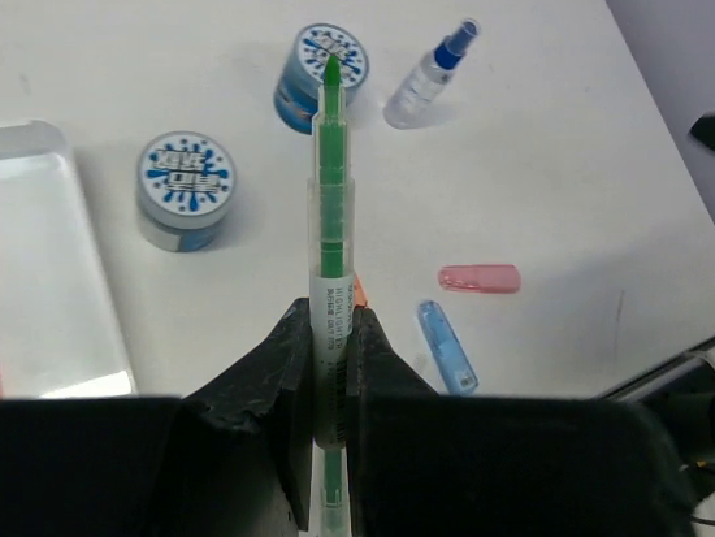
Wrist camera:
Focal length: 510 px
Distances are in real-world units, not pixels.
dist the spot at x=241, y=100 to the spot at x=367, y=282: 19.1 cm
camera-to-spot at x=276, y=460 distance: 7.9 cm
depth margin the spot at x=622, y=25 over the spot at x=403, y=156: 24.8 cm
